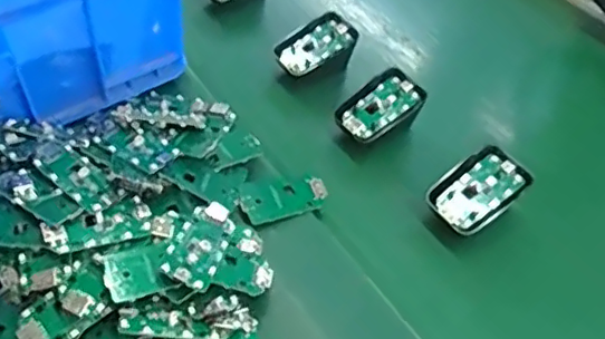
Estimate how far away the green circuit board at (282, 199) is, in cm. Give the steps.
Edge pixels: (239, 208), (325, 186)
Physical size: about 6.2 cm
Size in the image = sqrt((325 - 239)^2 + (208 - 186)^2) = 89 px
Focal length: about 640 px
Depth = focal length * physical size / size in the image = 640 * 6.2 / 89 = 44.6 cm
